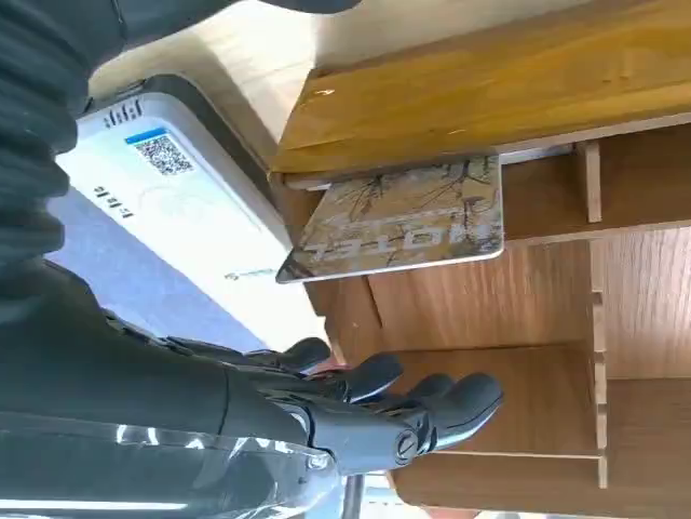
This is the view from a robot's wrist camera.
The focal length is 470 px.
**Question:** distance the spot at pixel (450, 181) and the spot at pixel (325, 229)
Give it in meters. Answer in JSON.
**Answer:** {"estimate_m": 0.037}

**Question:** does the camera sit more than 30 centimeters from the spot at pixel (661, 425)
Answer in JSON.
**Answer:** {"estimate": false}

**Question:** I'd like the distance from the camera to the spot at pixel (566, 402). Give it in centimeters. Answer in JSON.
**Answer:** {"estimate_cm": 19.5}

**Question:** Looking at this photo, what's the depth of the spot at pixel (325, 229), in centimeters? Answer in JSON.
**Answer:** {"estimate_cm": 12.5}

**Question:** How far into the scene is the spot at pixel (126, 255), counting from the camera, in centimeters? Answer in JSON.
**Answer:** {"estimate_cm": 183.2}

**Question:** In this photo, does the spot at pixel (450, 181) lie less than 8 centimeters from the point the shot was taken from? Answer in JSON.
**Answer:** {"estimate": false}

